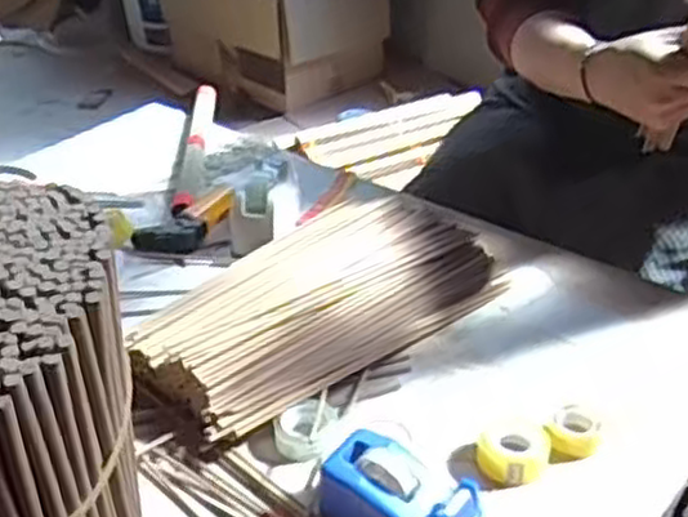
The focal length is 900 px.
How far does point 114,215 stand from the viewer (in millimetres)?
876

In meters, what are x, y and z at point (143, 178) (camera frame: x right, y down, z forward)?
(-0.221, -0.088, 0.995)

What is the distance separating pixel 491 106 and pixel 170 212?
0.395m

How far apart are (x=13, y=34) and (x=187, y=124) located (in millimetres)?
1670

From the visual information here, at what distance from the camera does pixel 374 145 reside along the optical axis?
4.595 feet

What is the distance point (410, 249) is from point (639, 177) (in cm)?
25.9

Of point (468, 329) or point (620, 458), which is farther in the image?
point (468, 329)

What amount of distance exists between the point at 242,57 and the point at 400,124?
2.901ft

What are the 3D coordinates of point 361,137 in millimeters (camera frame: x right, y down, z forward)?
(26, -187, 1413)

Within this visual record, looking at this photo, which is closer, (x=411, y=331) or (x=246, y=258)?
(x=411, y=331)

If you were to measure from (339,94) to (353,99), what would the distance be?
36 mm

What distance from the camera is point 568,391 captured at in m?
0.676

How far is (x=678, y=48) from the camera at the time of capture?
0.716m

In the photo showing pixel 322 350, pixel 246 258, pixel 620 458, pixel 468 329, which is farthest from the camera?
pixel 246 258

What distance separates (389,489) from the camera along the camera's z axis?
55.5 centimetres

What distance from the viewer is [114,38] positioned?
2.565 m

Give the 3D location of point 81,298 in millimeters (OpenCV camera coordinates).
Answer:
(-56, 9, 190)

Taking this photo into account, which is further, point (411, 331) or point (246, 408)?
point (411, 331)

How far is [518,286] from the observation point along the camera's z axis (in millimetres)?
814

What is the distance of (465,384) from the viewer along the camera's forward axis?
698mm

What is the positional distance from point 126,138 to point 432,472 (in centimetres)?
62.8

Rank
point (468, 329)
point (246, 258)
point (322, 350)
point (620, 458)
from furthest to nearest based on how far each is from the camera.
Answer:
point (246, 258)
point (468, 329)
point (322, 350)
point (620, 458)

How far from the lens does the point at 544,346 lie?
74.2 cm
